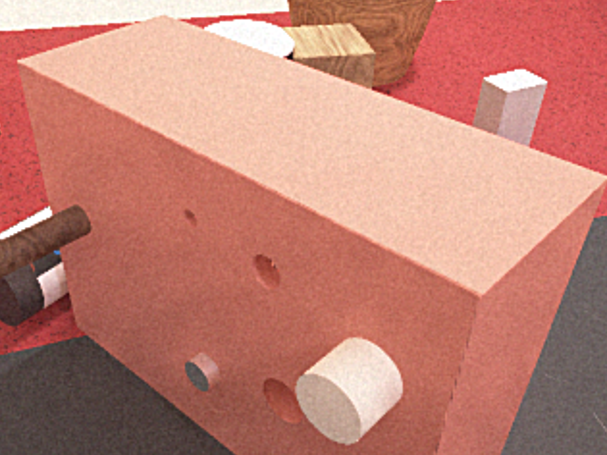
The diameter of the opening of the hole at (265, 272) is 1.3cm.
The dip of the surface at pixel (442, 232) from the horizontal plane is 0°.
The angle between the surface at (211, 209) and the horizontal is 90°.
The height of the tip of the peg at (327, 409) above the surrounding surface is 2.1cm.
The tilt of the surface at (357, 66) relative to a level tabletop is 90°.
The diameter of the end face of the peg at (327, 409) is 2.5cm.
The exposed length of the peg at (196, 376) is 0.7cm.
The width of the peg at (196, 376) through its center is 1.5cm.
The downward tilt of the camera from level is 35°.
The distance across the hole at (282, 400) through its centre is 2.0cm.
